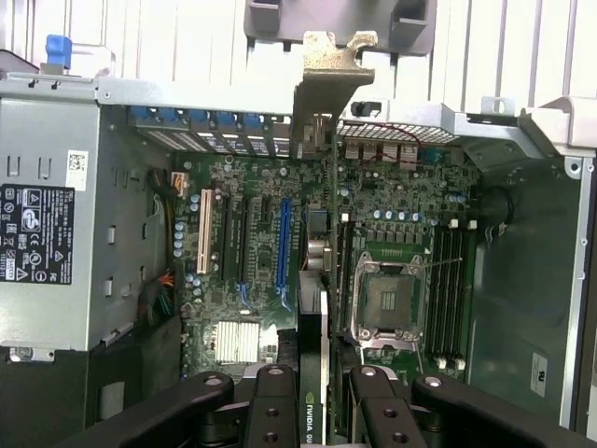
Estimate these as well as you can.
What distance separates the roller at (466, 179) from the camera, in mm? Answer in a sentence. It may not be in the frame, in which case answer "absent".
absent
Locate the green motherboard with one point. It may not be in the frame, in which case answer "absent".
(392, 206)
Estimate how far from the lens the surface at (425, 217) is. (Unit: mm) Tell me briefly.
Maybe 391 millimeters.
